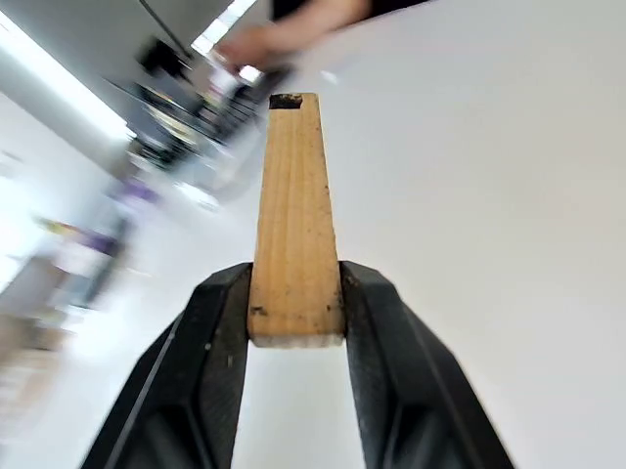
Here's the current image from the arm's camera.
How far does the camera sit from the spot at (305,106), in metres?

0.158 metres

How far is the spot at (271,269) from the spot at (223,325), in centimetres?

3.0 centimetres

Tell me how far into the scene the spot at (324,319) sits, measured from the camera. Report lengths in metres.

0.084 metres

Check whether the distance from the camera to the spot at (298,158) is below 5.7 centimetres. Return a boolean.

false

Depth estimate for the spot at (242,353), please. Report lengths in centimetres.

8.0 centimetres

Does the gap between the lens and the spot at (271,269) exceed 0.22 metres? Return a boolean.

false

